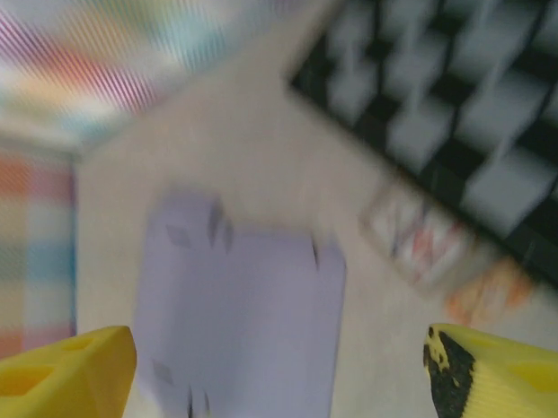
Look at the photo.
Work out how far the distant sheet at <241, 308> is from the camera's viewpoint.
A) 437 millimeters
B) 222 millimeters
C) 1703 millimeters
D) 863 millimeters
A

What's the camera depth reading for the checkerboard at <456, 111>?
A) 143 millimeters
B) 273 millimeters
B

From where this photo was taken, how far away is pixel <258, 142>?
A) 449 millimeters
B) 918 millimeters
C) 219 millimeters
A

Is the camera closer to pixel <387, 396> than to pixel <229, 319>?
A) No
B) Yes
B

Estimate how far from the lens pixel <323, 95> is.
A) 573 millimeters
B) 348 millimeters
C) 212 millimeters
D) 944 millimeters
B

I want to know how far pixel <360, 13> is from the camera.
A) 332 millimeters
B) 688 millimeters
A

